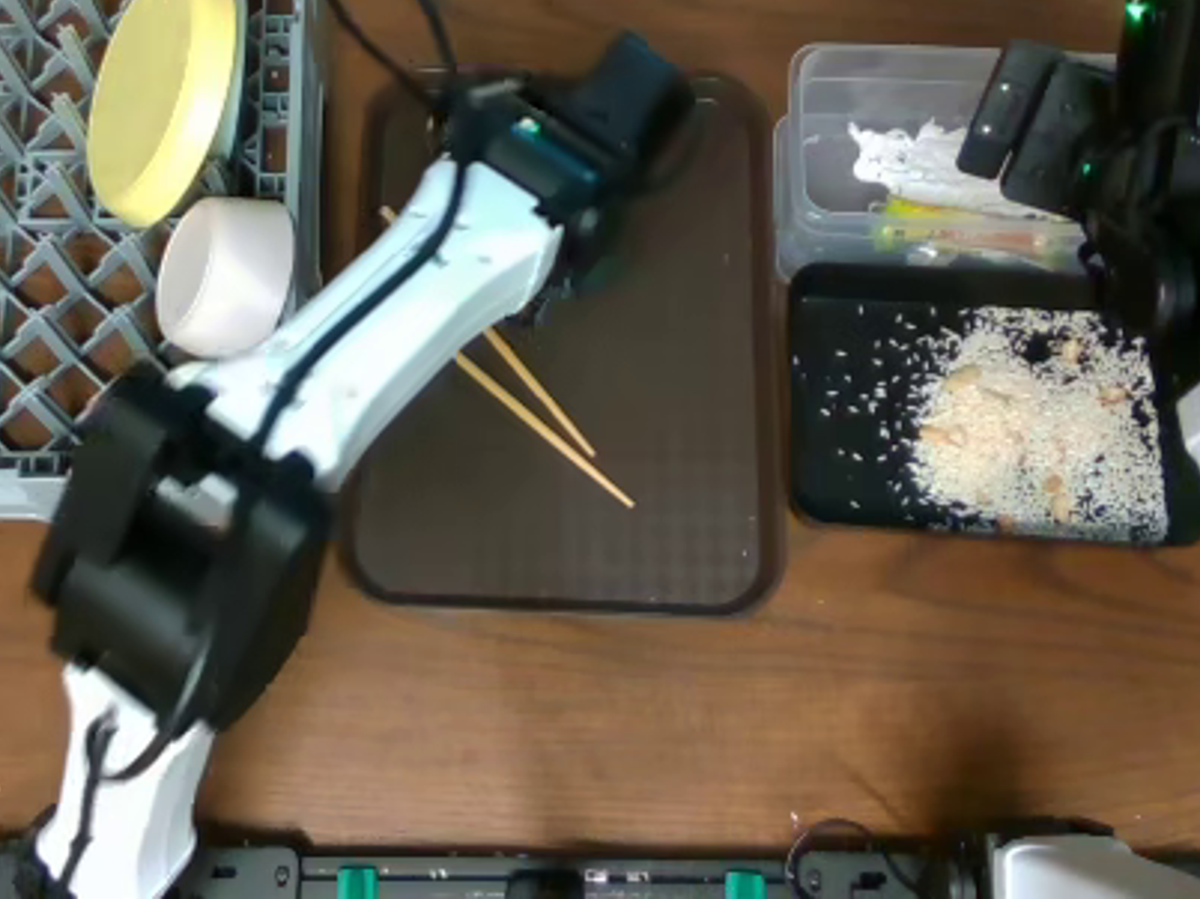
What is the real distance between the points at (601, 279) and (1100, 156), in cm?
28.4
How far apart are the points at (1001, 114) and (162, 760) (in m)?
0.481
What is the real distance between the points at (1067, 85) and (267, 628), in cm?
42.8
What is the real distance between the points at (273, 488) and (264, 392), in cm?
4.2
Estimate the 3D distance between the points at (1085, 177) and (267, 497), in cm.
37.6
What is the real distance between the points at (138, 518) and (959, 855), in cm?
47.1
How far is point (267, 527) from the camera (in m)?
0.466
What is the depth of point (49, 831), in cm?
65.0
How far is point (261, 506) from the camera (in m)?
0.467
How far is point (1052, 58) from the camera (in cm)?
63.2
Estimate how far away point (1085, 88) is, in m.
0.615
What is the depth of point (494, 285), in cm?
57.0
